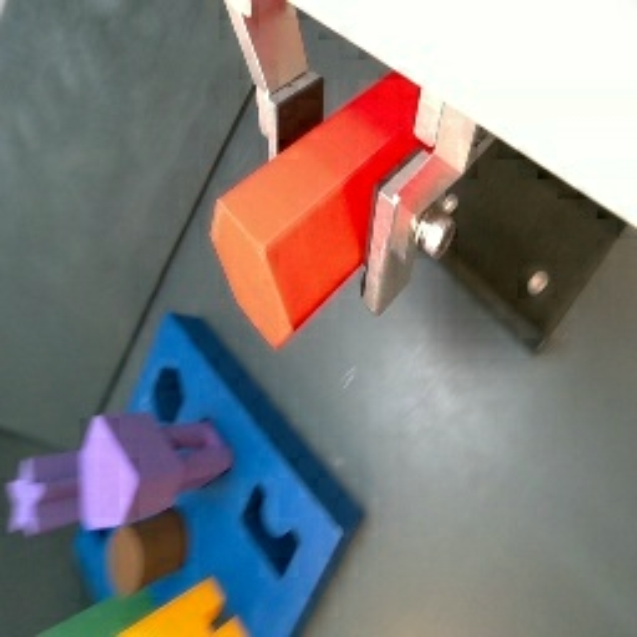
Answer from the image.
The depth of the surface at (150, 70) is 38.3 cm.
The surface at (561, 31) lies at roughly 5.7 cm from the camera.
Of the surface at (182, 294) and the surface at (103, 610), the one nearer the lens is the surface at (103, 610).
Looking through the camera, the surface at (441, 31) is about 7.1 cm away.
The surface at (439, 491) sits 29.6 cm from the camera.
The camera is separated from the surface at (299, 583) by 29.1 cm.
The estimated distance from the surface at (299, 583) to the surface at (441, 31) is 29.0 cm.
